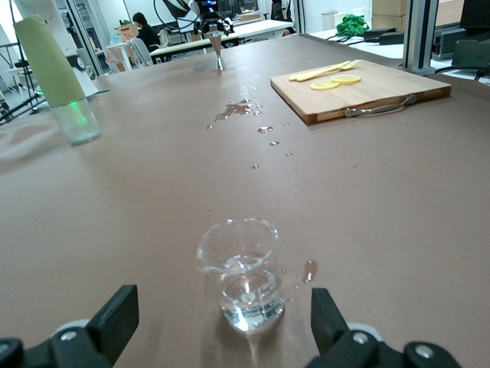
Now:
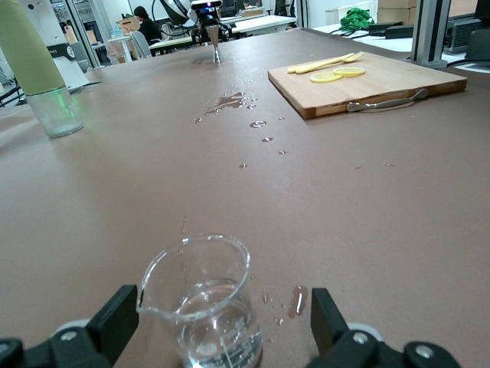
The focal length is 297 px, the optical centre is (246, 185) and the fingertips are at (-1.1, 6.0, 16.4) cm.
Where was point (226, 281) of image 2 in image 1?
[257, 255]
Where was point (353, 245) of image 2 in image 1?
[353, 229]
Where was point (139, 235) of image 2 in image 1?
[171, 226]
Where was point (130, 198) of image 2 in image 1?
[157, 196]
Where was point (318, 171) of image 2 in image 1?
[321, 170]
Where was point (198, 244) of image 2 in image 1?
[238, 225]
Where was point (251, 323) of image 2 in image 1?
[275, 287]
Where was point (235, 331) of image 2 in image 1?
[268, 284]
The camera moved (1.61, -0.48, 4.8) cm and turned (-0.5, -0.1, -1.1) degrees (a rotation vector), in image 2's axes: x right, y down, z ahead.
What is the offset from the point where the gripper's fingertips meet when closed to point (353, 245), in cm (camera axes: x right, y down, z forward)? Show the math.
In image 1: (353, 229)
Lens distortion: small
With the camera's turn undone = (353, 229) rotated by (0.5, 0.1, 1.1) degrees = (353, 228)
Disparity in y = 228 - 245 = -17 px
Pixels from centre = 228 - 185 = 43 px
Depth = (focal length × move down - pixels from centre × move ahead) / disparity = (297 × (-0.48) - 43 × 4.8) / (-17) = (-142.56 - 206.4) / (-17) = -348.96 / (-17) = 20.5 cm
Right of the camera = (x - centre x) × depth / focal length = (353 - 246) × 20.5 / 297 = 7.4 cm
Down from the camera = (y - centre y) × depth / focal length = (245 - 185) × 20.5 / 297 = 4.1 cm
Offset = (right, down, depth) - fingertips = (7.4, 4.1, 20.5) - (-1.1, 6.0, 16.4) = (8.5, -1.9, 4.1) cm
Would closing now pinch that exact spot? no
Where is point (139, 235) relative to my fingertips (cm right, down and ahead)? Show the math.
In image 1: (171, 226)
Lens distortion: small
With the camera's turn undone = (171, 226) rotated by (0.5, 0.1, 1.1) degrees = (171, 222)
Disparity in x = 171 - 139 = 32 px
Pixels from centre = 171 - 246 = -75 px
Depth = (focal length × move right - pixels from centre × move ahead) / disparity = (297 × 1.61 - (-75) × 4.8) / 32 = (478.17 - (-360)) / 32 = 838.17 / 32 = 26.2 cm
Right of the camera = (x - centre x) × depth / focal length = (139 - 246) × 26.2 / 297 = -9.4 cm
Down from the camera = (y - centre y) × depth / focal length = (235 - 185) × 26.2 / 297 = 4.4 cm
Offset = (right, down, depth) - fingertips = (-9.4, 4.4, 26.2) - (-1.1, 6.0, 16.4) = (-8.3, -1.6, 9.8) cm
Would closing now pinch that exact spot? no
